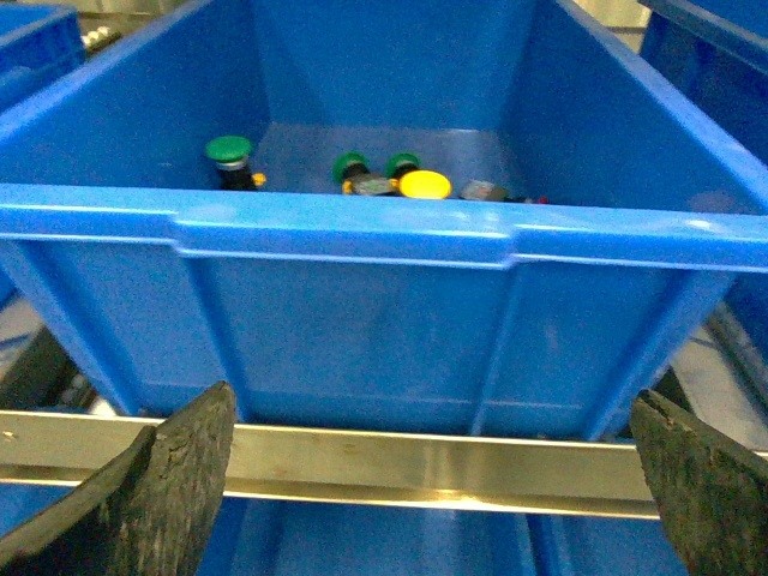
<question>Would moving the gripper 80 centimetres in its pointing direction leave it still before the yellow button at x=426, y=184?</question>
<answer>Nope</answer>
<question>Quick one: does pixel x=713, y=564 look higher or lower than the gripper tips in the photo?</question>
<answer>Lower</answer>
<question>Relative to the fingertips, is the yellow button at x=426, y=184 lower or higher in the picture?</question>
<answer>Higher</answer>
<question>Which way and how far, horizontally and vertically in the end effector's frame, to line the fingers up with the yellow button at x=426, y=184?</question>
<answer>Right by 0.033 metres and down by 0.064 metres</answer>
